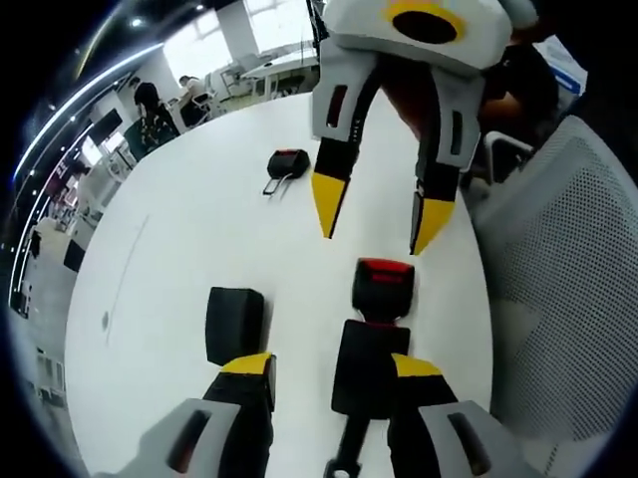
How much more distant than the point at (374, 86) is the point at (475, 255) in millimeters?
I'd say 88 mm.

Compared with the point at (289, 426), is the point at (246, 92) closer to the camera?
no

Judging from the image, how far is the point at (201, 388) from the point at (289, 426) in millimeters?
It's about 101 mm.

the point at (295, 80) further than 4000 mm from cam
no

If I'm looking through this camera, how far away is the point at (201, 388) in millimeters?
158 mm, roughly.

